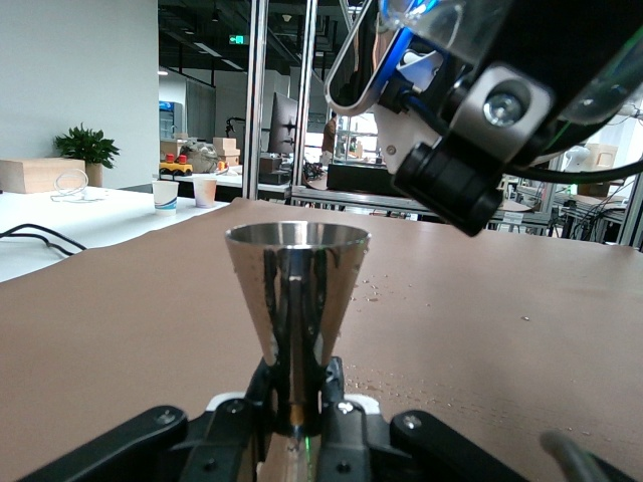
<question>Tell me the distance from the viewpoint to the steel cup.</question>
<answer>Close to 107 millimeters.</answer>
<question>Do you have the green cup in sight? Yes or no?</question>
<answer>No.</answer>
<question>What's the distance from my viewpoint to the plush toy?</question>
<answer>There isn't a plush toy in this view.</answer>
